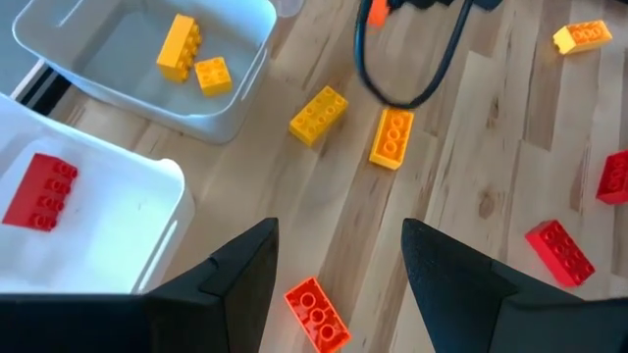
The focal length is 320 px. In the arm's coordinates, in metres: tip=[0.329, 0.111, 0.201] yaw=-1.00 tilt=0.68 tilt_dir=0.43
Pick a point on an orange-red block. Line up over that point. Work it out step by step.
Orange-red block: at (316, 314)
Where the gripper would land: (303, 268)
Error right in the picture ~ 0.011 m
Error up in the picture ~ -0.040 m
Picture right, in the arm's axes = (cos(yaw), sin(yaw)) = (cos(-1.00), sin(-1.00)) = (0.540, -0.841)
Picture up, in the arm's axes = (-sin(yaw), cos(yaw)) = (0.841, 0.540)
Move = error right * picture right + error up * picture up = 0.011 * (0.540, -0.841) + (-0.040) * (0.841, 0.540) = (-0.028, -0.031) m
Goal = tip + move = (0.329, 0.111) + (-0.028, -0.031) = (0.301, 0.080) m
Distance to move = sqrt((-0.028)**2 + (-0.031)**2) = 0.042 m
Lined up before the move (within 0.02 m)? 0.042 >= 0.02, so no
